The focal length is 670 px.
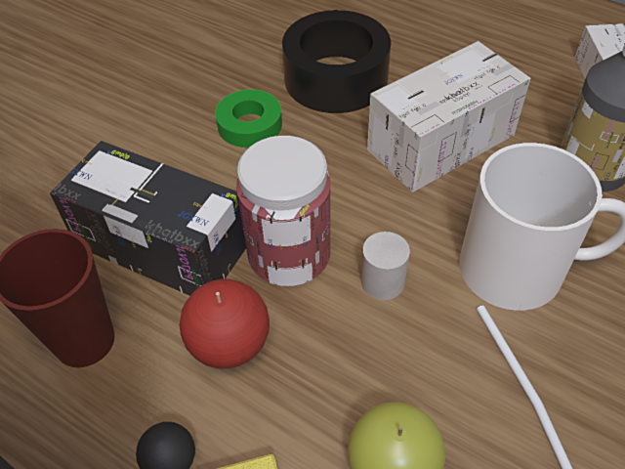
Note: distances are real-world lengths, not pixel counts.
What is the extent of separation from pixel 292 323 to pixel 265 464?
0.126 metres

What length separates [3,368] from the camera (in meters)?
0.524

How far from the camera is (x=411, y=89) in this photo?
1.998 feet

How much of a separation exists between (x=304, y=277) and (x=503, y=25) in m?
0.430

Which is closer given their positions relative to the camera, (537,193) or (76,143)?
(537,193)

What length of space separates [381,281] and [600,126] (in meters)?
0.232

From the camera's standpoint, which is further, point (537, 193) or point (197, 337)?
point (537, 193)

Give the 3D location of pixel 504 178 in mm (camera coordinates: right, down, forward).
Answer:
(155, -45, 542)

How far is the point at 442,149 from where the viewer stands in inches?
23.96

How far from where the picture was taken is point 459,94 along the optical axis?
0.604 m

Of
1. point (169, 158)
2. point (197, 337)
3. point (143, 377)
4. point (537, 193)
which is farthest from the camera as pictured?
point (169, 158)

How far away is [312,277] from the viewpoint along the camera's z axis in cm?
56.1

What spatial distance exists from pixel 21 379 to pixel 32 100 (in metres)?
0.336

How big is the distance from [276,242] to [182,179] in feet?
0.326

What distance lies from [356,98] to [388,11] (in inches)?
7.24

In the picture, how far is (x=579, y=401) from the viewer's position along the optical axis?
1.633 feet

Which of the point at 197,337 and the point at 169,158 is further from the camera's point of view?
the point at 169,158

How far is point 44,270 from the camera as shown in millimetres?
500

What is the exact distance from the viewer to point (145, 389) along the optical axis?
1.677 feet

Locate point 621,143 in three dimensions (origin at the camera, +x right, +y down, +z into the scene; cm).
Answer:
(26.4, -7.8, 57.5)

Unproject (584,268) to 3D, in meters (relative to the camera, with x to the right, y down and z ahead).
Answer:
(0.231, 0.029, 0.571)

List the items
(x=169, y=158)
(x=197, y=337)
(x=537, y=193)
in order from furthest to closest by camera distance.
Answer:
1. (x=169, y=158)
2. (x=537, y=193)
3. (x=197, y=337)

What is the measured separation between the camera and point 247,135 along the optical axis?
0.657 m
